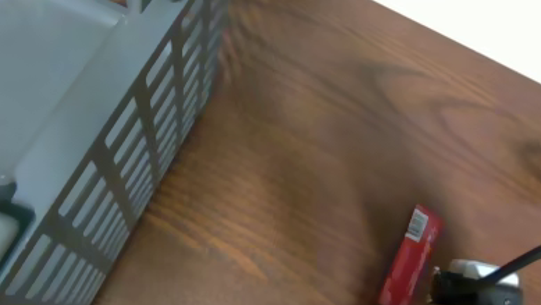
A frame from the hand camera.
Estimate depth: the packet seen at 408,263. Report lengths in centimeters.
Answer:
The camera is 41.1 centimeters from the packet seen at 408,263.
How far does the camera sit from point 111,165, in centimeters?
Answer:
Looks like 23.5 centimeters.
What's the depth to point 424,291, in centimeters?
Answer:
Roughly 41.4 centimeters from the viewpoint.
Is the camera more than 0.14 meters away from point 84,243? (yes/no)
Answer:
Yes.
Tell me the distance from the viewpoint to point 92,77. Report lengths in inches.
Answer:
It's roughly 6.2 inches from the lens.
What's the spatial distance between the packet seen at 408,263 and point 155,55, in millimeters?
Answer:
It comes to 325 millimeters.
